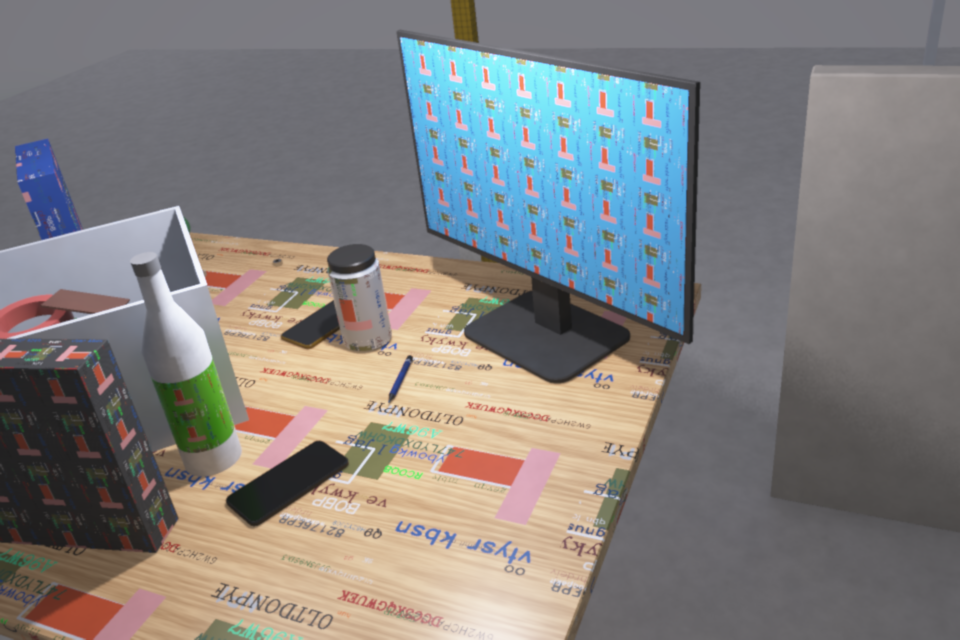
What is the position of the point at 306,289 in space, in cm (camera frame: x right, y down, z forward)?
(-30.9, -5.4, 152.2)

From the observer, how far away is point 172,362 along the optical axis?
1.02 metres

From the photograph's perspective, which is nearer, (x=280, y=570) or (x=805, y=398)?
(x=280, y=570)

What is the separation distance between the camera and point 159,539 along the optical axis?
1.01 meters

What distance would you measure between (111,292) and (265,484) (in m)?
0.48

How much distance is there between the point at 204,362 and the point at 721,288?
2.08 meters

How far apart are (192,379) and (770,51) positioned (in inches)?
186.84

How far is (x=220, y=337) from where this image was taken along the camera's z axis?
3.714ft

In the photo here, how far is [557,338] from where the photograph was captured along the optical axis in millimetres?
1282

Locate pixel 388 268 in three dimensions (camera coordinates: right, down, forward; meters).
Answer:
(-0.167, -0.094, 1.557)

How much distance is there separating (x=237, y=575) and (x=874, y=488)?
144.0cm

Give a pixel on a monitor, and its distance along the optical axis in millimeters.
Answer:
(559, 192), 1140 millimeters

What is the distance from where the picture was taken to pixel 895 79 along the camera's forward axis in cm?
141.8

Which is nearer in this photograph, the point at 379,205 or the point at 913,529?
the point at 913,529

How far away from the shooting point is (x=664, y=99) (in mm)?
942

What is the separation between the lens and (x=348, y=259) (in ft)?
4.13

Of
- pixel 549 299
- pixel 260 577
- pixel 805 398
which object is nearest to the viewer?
pixel 260 577

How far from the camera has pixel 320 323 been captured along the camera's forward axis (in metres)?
1.40
